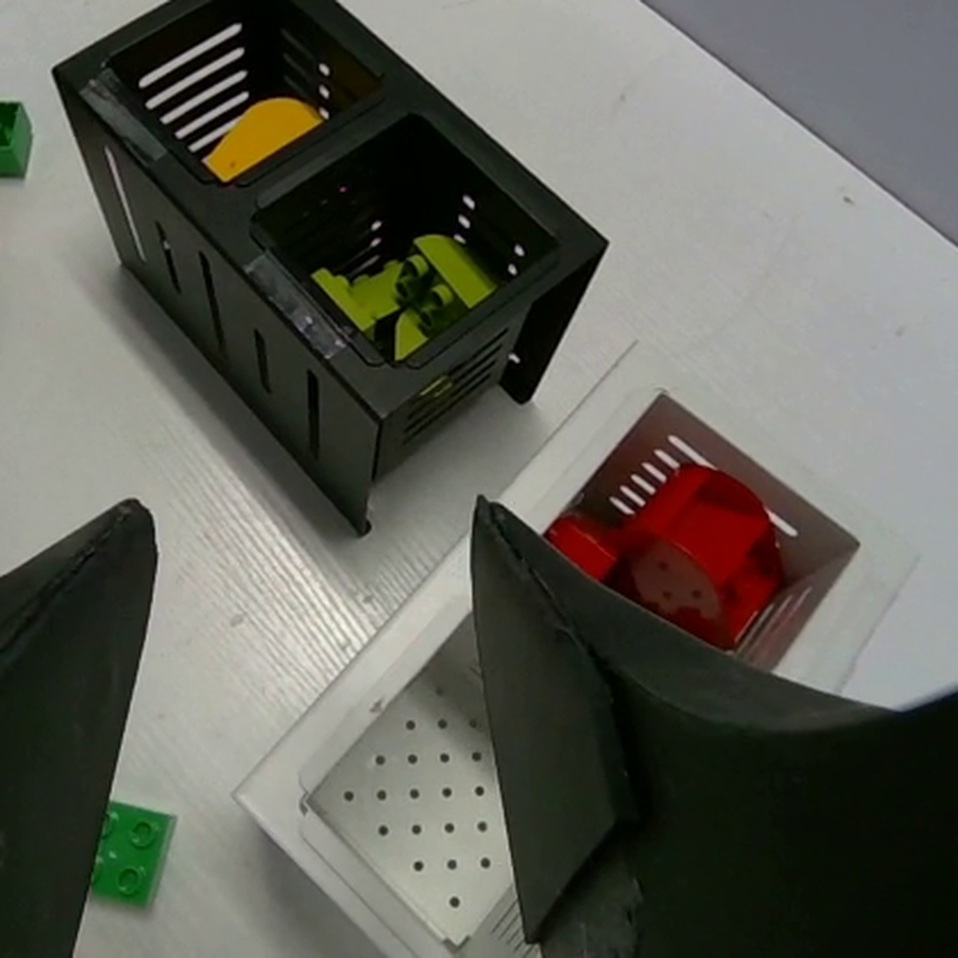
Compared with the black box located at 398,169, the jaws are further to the left in the image.
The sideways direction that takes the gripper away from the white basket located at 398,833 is left.
